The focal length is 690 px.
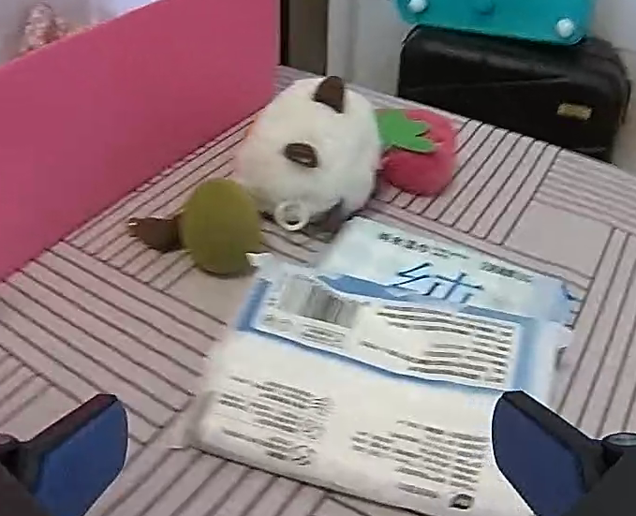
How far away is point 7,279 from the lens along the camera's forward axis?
1.125 ft

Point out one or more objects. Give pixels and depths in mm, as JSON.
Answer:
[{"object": "red strawberry plush", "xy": [426, 153], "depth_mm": 403}, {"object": "white panda-like plush", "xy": [314, 153], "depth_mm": 350}, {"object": "olive ball", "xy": [225, 239], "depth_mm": 339}, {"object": "white-and-blue soft pack", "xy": [384, 377], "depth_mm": 271}]

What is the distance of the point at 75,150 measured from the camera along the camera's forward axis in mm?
357

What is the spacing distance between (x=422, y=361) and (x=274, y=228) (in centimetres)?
14.3

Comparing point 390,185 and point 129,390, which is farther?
point 390,185

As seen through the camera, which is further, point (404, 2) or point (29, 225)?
point (404, 2)

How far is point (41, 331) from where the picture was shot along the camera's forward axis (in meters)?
0.315

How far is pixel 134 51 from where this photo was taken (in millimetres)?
366

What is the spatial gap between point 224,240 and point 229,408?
102 millimetres

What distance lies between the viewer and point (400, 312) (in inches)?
11.56

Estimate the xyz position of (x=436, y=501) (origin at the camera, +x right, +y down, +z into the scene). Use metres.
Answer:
(0.042, 0.087, 0.237)

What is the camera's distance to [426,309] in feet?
0.960

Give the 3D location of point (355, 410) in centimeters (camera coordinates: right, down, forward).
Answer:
(1.4, 5.8, 26.1)

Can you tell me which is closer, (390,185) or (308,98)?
(308,98)

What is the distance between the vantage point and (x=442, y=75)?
1.026 meters

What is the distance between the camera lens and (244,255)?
34.4 centimetres

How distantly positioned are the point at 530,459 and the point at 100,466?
74 mm

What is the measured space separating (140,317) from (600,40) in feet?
3.252
